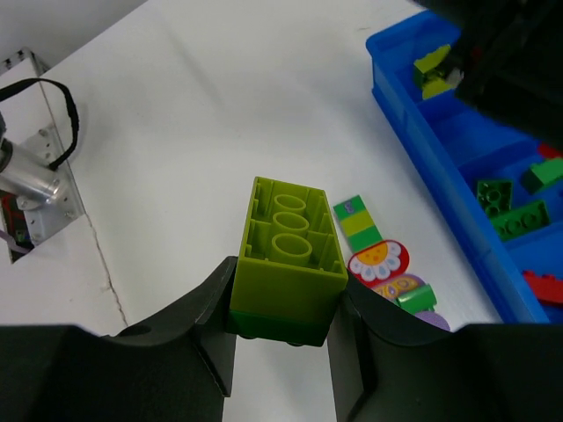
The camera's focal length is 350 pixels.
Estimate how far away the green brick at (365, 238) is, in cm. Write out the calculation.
Physical span ≈ 3.3 cm
Opposite edges: (350, 246), (378, 232)
Span in the image = √((378 - 350)² + (246 - 232)²) = 31 px
Depth = focal length · physical span / span in the image = 350 · 3.3 / 31 = 37.3 cm
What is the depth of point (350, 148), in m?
0.430
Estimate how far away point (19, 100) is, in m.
0.614
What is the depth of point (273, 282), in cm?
10.1
